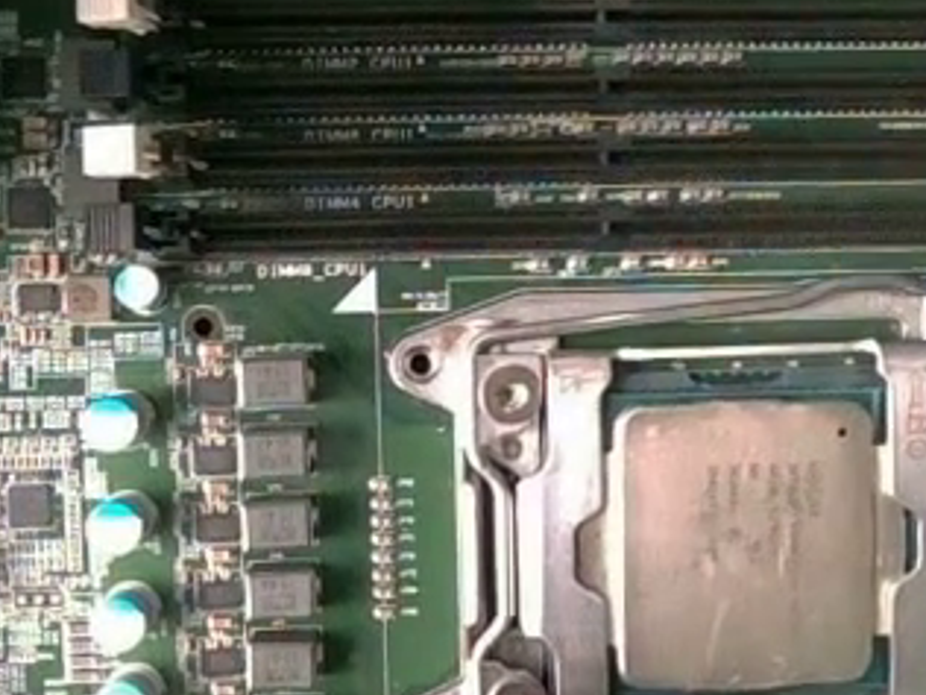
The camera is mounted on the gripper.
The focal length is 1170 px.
Input: Width of the cpu please.
Output: around 41 millimeters
Input: Find the depth of the cpu.
Output: around 173 millimeters
